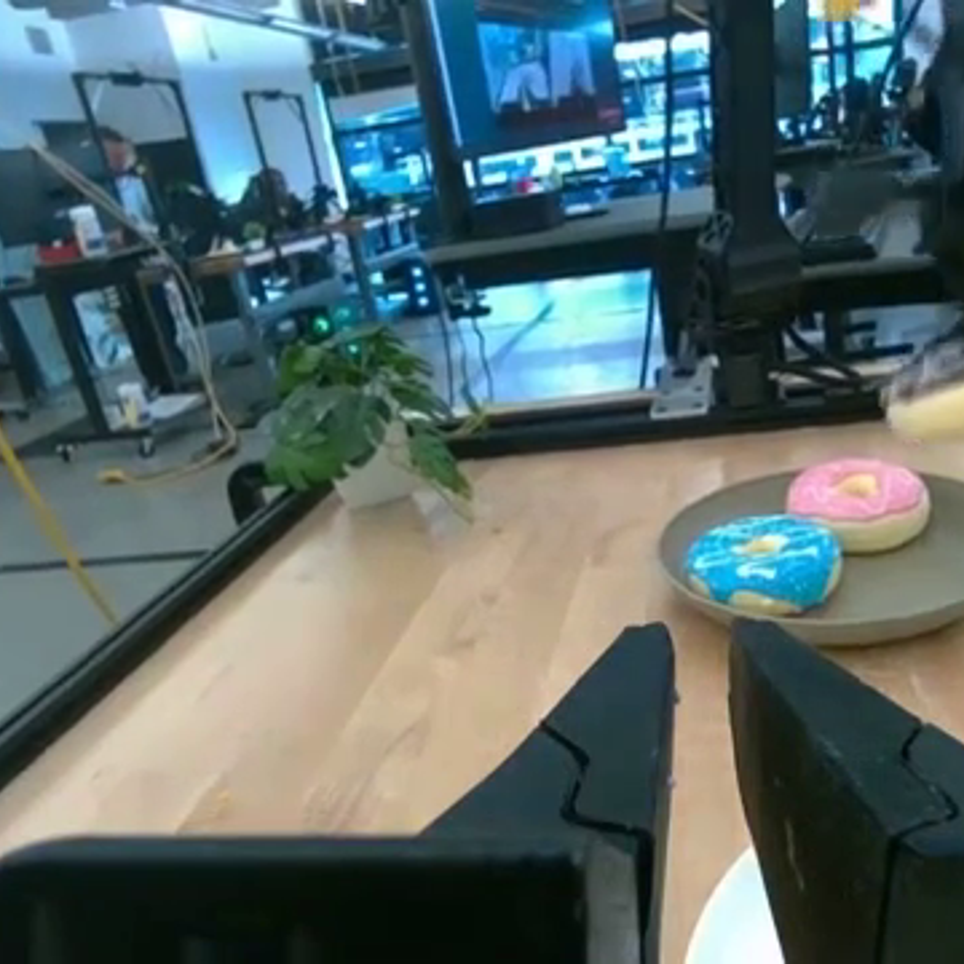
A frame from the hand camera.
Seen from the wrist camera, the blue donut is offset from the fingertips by 6.8cm to the right.
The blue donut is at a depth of 44.5cm.
